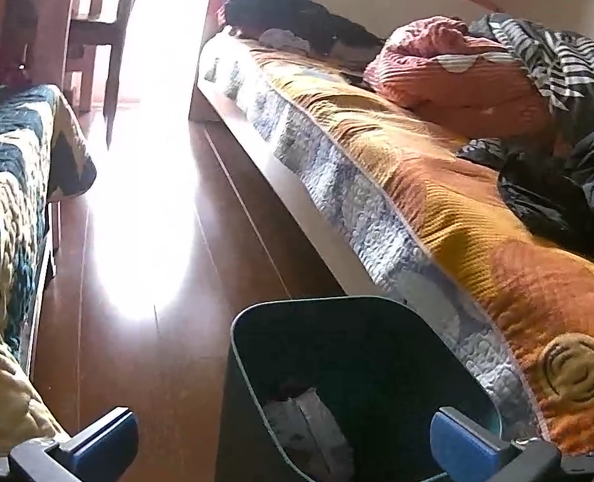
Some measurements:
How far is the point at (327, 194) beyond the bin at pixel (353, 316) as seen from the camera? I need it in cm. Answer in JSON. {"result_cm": 27.8}
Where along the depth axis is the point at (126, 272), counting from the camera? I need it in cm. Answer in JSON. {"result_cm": 90.2}
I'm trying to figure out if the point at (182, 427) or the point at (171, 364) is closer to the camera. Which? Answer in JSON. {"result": "point at (182, 427)"}
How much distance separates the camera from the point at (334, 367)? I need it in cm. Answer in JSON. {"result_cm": 47.8}
